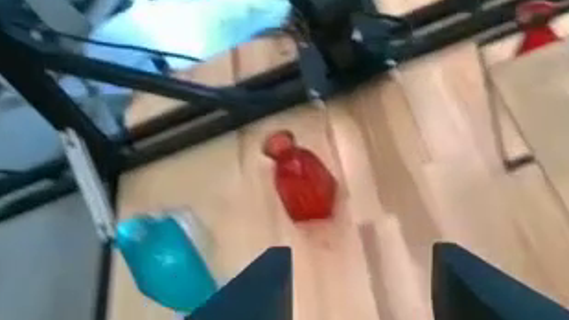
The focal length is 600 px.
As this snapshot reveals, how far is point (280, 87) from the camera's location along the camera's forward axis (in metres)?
0.824

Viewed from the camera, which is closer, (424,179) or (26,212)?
(424,179)

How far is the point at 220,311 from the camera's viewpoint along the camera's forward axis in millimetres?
76

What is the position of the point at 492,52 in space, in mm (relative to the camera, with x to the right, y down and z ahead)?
(258, -134, 731)

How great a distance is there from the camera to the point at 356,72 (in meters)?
0.781

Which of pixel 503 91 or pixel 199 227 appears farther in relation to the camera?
pixel 199 227

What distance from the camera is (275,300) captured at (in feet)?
0.262

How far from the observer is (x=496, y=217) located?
590 millimetres

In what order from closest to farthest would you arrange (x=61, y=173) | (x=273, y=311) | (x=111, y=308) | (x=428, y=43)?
1. (x=273, y=311)
2. (x=111, y=308)
3. (x=428, y=43)
4. (x=61, y=173)

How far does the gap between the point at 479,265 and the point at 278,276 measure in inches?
1.25

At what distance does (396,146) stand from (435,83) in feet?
0.338

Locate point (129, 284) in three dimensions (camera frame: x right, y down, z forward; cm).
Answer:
(-18.8, 15.2, 73.5)

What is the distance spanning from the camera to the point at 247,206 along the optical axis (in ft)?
2.418

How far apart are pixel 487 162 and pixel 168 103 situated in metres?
0.495

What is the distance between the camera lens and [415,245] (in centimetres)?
60.8

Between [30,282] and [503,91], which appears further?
[30,282]

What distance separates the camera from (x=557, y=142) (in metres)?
0.445

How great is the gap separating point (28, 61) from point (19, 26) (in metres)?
0.043

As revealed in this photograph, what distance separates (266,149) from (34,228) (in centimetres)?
189.6

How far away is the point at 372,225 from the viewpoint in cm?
64.6

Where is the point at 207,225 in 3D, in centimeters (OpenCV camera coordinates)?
(-9.5, 8.1, 74.7)

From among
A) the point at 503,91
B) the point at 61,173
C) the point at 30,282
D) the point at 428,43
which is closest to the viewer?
the point at 503,91

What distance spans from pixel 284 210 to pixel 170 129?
25.7 centimetres
